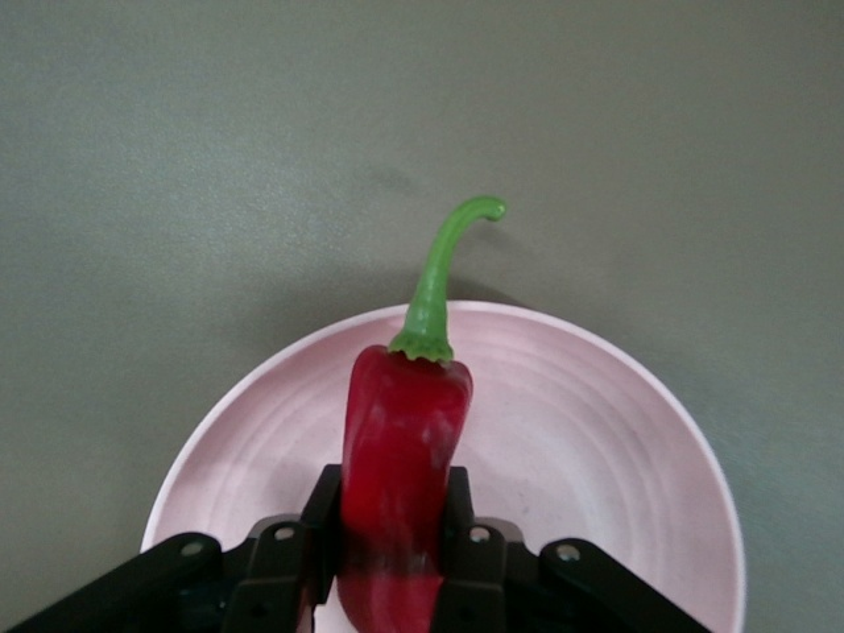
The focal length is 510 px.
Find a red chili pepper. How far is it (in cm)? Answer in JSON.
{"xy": [409, 389], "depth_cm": 12.9}
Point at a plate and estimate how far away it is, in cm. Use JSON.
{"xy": [578, 447], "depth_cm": 18.6}
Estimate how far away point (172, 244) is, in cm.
17.9
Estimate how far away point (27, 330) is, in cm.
17.6
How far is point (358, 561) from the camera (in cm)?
12.6
